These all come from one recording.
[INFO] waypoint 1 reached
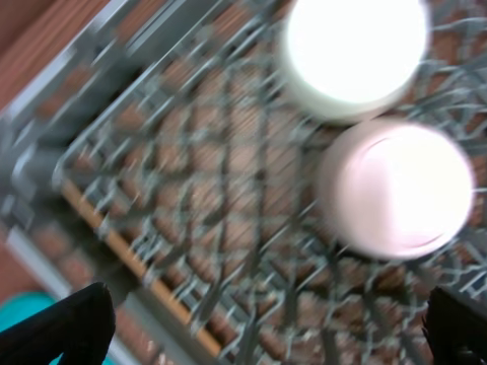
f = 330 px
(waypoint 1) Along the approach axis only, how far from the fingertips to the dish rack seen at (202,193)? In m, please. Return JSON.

{"estimate_m": 0.229}

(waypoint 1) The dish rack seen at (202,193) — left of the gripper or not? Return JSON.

{"estimate": true}

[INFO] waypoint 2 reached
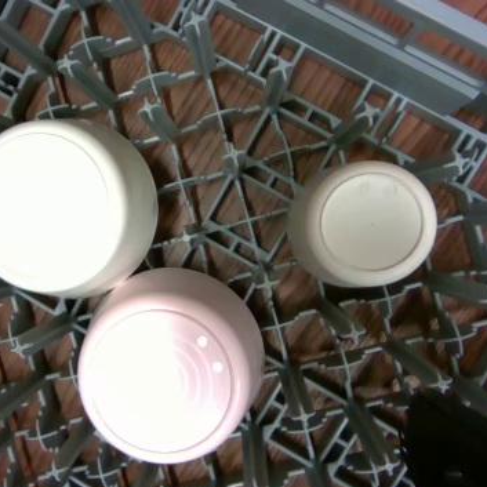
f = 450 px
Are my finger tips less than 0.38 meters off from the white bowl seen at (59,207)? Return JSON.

{"estimate": true}

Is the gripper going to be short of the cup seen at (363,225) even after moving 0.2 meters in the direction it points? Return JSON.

{"estimate": false}

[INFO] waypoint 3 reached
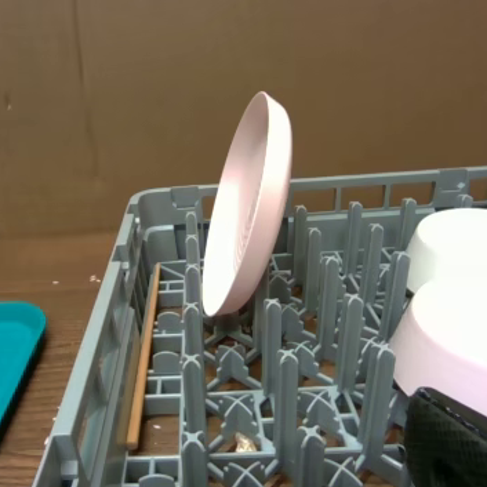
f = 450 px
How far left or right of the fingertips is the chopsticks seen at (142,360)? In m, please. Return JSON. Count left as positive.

{"left_m": 0.039}

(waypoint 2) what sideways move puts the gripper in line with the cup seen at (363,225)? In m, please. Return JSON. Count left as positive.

{"left_m": -0.078}

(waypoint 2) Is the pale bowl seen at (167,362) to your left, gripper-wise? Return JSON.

{"estimate": true}

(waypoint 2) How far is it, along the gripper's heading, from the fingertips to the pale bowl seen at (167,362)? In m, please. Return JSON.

{"estimate_m": 0.124}

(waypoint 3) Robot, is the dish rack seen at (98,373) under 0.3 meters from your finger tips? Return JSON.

{"estimate": true}

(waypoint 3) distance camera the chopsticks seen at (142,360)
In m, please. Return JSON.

{"estimate_m": 0.352}

